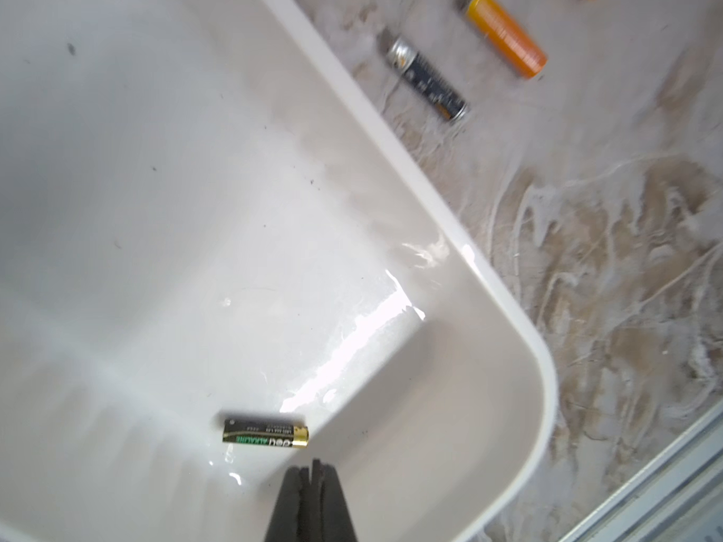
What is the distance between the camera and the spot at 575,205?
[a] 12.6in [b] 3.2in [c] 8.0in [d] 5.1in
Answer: [c] 8.0in
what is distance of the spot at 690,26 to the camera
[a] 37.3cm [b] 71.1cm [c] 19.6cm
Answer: [c] 19.6cm
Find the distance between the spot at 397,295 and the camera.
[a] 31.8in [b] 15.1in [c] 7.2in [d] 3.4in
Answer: [c] 7.2in
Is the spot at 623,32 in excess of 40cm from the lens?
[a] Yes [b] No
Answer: [b] No
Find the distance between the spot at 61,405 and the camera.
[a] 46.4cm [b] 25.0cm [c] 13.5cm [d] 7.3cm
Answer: [c] 13.5cm
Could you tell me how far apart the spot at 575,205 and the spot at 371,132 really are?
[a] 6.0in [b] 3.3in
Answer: [a] 6.0in
